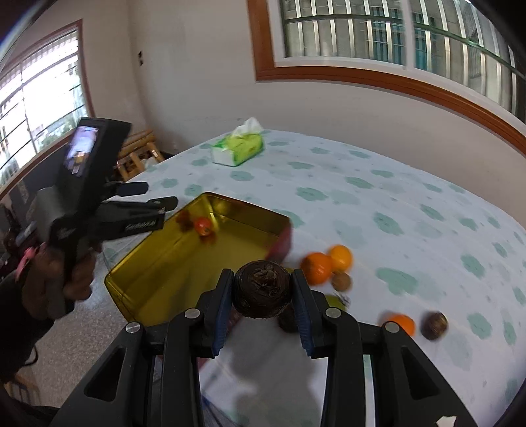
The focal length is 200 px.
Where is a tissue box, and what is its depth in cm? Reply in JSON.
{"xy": [232, 150], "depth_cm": 50.0}
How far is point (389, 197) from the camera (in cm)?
37.1
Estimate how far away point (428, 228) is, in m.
0.291
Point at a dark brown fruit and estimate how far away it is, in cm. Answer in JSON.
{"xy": [262, 291], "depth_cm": 10.4}
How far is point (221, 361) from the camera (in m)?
0.181
